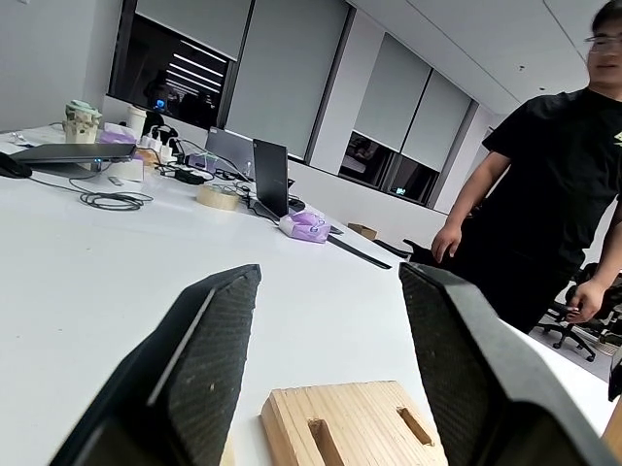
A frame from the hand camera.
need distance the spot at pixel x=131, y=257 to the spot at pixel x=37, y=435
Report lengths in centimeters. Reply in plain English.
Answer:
The spot at pixel x=131, y=257 and the spot at pixel x=37, y=435 are 27.4cm apart.
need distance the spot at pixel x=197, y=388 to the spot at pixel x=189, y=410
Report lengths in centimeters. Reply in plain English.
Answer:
The spot at pixel x=197, y=388 and the spot at pixel x=189, y=410 are 0.4cm apart.
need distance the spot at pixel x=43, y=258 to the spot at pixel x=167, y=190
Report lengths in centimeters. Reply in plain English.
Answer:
The spot at pixel x=43, y=258 and the spot at pixel x=167, y=190 are 57.8cm apart.
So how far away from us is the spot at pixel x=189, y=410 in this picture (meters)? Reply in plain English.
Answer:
From the viewpoint of this photo, the spot at pixel x=189, y=410 is 0.057m away.
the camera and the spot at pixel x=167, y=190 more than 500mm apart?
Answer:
Yes.
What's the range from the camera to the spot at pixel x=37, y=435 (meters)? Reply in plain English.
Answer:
The range from the camera to the spot at pixel x=37, y=435 is 0.164m.
